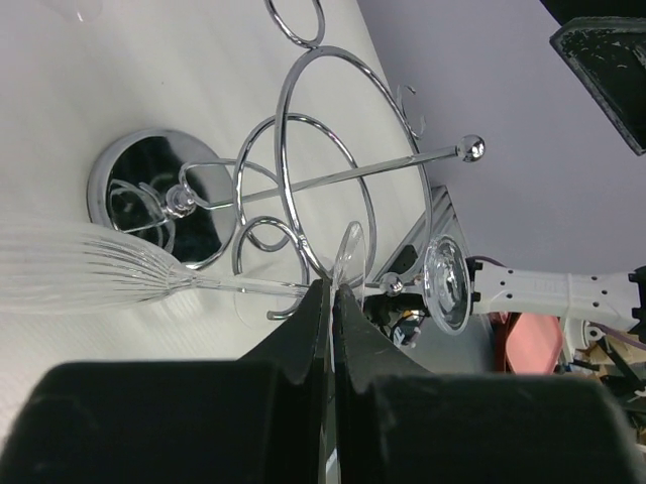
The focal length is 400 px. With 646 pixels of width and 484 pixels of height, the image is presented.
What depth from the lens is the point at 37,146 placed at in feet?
1.028

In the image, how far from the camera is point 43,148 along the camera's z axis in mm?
316

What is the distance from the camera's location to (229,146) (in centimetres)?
45.3

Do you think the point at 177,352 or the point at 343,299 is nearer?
the point at 343,299

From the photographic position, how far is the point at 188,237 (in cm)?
38.5

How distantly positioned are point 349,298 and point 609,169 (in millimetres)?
742

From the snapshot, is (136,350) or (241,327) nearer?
(136,350)

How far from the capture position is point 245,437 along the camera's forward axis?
3.1 cm

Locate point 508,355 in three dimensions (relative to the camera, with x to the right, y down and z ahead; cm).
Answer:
(43.2, 27.1, 94.1)

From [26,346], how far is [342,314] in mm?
305

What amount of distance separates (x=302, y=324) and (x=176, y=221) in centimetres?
31.1

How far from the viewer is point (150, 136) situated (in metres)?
0.368

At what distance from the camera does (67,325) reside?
1.041 ft

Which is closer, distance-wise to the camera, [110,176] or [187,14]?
[110,176]

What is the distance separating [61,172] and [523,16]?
0.677 metres

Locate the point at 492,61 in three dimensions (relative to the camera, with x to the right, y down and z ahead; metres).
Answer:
(0.283, -0.315, 0.676)

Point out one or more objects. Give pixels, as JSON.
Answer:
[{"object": "wine glass rack", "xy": [122, 171]}]

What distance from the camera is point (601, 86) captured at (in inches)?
7.83
